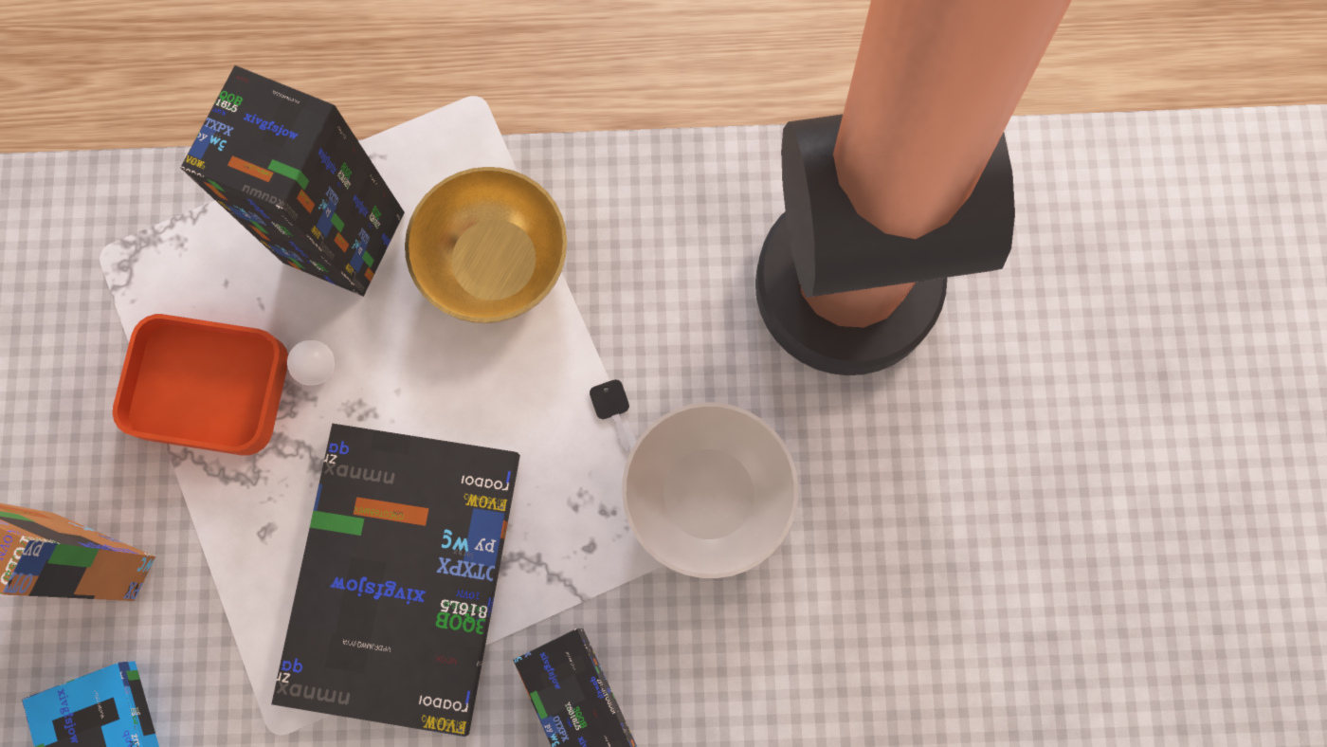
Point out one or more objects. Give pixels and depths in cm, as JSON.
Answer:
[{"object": "box", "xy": [295, 179], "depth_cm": 72.9}, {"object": "book", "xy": [397, 580], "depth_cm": 85.8}]

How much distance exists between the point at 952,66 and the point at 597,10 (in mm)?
1523

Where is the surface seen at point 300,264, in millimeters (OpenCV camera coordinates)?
(-268, -81, 892)

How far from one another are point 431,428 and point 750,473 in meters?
0.24

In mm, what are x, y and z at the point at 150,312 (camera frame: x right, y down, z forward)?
(-391, -47, 918)

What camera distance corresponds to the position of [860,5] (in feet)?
6.37

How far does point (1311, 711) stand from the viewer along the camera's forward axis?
850 mm

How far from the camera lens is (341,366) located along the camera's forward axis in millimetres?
908

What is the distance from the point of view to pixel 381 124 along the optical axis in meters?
1.91

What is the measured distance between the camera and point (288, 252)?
0.87m

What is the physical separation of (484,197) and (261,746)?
1.407ft

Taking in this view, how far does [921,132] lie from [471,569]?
465 mm

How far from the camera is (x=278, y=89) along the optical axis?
29.19 inches

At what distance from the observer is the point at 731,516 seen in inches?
34.55

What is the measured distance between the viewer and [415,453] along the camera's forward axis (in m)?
0.88

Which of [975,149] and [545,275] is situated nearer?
[975,149]

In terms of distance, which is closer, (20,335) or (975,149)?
(975,149)

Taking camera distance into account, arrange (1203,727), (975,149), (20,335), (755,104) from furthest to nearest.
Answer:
(755,104)
(20,335)
(1203,727)
(975,149)
